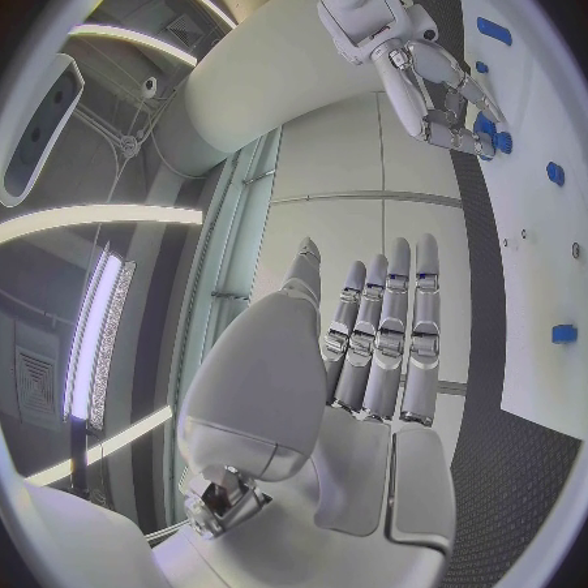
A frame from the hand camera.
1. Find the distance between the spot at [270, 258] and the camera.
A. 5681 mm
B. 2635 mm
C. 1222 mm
C.
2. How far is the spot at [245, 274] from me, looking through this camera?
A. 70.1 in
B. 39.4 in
A.
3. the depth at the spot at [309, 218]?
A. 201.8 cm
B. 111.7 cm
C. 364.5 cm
B.
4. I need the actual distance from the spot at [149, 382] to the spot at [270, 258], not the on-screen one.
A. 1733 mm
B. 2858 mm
A.
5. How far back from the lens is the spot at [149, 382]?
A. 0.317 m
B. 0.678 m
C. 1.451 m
C.
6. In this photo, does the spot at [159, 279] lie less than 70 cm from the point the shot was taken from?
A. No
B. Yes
A.
